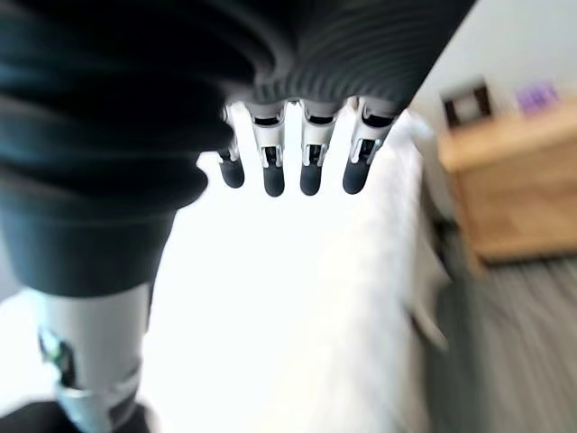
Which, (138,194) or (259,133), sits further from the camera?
(259,133)

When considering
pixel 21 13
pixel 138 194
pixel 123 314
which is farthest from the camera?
pixel 123 314

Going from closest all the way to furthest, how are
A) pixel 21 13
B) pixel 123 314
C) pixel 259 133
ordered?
pixel 21 13 < pixel 123 314 < pixel 259 133

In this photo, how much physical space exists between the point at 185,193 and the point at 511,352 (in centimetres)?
98.8

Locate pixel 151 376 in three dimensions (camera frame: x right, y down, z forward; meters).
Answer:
(-0.140, 0.166, 0.324)

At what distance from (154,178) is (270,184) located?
115mm

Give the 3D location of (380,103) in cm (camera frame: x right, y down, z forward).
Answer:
(3.5, -4.2, 9.4)

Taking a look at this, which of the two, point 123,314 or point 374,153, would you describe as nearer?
point 123,314

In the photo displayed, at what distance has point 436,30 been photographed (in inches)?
2.52

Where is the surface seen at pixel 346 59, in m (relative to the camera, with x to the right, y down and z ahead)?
(0.018, -0.042, 0.070)

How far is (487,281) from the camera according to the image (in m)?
0.962

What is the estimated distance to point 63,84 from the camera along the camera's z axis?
45 millimetres

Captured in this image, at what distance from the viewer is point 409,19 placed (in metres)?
0.061

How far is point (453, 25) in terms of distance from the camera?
0.064 metres

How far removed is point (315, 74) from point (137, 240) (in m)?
0.062

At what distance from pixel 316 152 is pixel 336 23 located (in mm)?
97

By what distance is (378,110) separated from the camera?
0.101 meters

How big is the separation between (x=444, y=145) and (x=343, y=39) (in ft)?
4.030

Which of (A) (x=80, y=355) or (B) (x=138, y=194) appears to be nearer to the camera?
(B) (x=138, y=194)

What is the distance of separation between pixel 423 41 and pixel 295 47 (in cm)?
3.0

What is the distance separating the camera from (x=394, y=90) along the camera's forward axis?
0.081 metres

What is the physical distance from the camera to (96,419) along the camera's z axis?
0.351 ft

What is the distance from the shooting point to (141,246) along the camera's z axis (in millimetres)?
73
